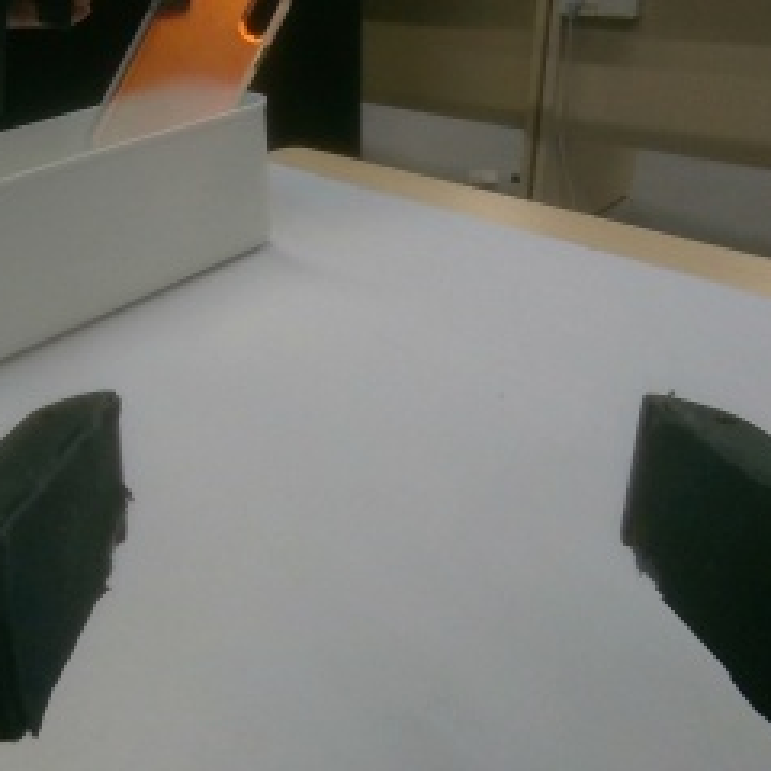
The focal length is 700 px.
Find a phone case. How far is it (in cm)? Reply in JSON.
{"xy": [203, 40], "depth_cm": 42.1}
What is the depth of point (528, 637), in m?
0.22
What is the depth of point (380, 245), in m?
0.46
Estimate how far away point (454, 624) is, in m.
0.23
